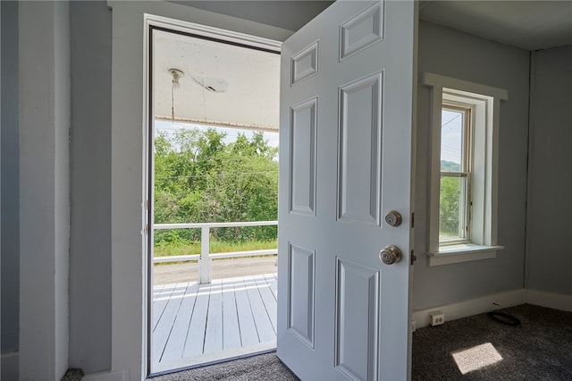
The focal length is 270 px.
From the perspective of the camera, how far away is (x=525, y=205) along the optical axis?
8.77 feet

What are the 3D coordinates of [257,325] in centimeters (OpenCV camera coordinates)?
(-24, 114, 227)

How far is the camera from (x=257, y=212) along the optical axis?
6.55 metres

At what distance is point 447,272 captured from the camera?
90.0 inches

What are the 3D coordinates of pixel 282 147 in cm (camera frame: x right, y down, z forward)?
(-2, -27, 169)

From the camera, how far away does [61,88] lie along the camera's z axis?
127 cm

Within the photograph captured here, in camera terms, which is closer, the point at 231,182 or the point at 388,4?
the point at 388,4

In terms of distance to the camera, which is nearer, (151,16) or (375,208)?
(375,208)

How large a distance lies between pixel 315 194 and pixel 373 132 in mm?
449

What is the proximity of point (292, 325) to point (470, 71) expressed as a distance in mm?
2519

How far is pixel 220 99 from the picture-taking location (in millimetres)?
3471

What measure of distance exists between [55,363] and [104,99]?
1.26 meters

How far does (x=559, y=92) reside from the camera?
256cm

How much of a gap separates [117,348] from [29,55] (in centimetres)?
144

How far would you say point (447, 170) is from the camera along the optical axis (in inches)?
96.0

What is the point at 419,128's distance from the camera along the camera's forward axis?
7.01ft

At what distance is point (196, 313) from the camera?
252 centimetres

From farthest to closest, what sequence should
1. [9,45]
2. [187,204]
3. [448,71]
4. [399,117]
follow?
1. [187,204]
2. [448,71]
3. [9,45]
4. [399,117]

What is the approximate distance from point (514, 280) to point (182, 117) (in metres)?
4.52

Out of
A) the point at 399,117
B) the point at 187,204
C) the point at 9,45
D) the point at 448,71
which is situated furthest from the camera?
the point at 187,204

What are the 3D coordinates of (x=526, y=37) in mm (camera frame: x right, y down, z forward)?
(2129, -1355, 2396)

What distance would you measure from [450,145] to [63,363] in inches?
121

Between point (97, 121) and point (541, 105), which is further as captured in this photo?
point (541, 105)
